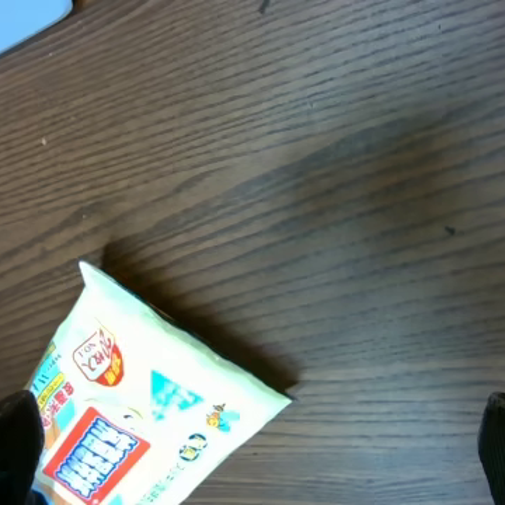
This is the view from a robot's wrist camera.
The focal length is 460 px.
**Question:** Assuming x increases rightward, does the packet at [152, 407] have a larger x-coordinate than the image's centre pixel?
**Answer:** no

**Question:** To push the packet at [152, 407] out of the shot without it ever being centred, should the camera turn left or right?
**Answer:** right

